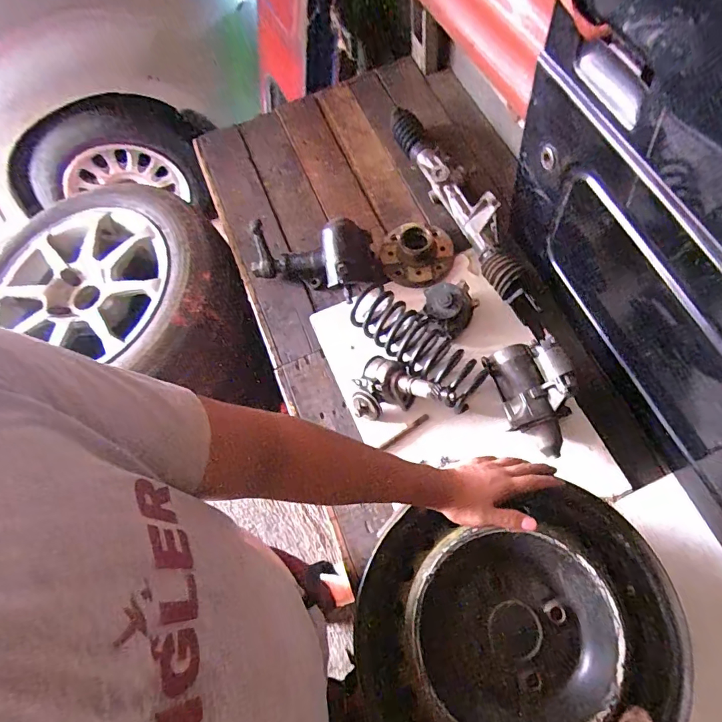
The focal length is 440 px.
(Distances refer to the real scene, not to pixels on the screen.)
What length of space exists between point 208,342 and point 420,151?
23.01 inches

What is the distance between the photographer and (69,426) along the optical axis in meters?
0.24

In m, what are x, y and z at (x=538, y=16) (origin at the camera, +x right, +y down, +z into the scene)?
(0.323, -0.614, 0.817)

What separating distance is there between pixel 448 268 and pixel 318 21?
0.74 meters

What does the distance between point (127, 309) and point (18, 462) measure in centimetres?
82.0

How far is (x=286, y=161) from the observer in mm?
1077

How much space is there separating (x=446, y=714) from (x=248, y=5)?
1939 millimetres

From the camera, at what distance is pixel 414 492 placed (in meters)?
0.48

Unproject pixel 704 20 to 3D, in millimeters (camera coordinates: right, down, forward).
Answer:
(312, -305, 397)

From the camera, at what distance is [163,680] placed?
0.691ft

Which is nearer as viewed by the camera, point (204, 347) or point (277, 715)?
point (277, 715)

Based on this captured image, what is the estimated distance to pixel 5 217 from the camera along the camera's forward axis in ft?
5.49

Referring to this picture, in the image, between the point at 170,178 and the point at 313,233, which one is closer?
the point at 313,233

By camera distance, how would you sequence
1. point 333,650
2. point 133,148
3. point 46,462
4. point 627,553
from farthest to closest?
point 133,148
point 333,650
point 627,553
point 46,462

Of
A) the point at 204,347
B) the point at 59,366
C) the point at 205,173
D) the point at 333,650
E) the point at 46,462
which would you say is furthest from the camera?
the point at 333,650

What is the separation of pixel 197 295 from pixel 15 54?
1.13m

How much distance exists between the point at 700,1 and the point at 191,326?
2.733 ft

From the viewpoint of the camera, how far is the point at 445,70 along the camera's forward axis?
107.1 cm

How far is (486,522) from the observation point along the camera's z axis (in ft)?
1.55

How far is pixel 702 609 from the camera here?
64.6cm

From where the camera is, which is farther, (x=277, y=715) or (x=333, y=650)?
(x=333, y=650)

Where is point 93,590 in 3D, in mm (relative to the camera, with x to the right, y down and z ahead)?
(-119, 104, 199)

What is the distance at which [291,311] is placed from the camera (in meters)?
0.89
